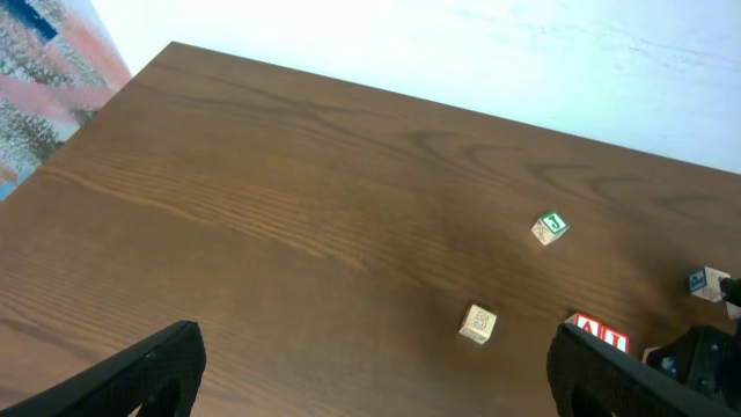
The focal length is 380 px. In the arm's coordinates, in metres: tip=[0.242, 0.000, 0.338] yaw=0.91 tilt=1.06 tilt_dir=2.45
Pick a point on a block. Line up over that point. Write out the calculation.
Block: pixel (479, 319)
Spot straight below the gripper: below the image
Error right in the image ≈ 0.144 m
Error up in the image ≈ 0.113 m
Image right, in the arm's axes = (cos(yaw), sin(yaw)) = (cos(0.91), sin(0.91)) = (0.614, 0.790)
Image up, in the arm's axes = (-sin(yaw), cos(yaw)) = (-0.790, 0.614)
Move = error right × image right + error up × image up = 0.144 × (0.614, 0.790) + 0.113 × (-0.790, 0.614) = (-0.001, 0.183) m
Goal = tip + move = (0.242, 0.000) + (-0.001, 0.183) = (0.241, 0.183) m
Distance to move = √((-0.001)² + 0.183²) = 0.183 m
Lined up already (within 0.02 m)? 0.183 ≥ 0.02, so no
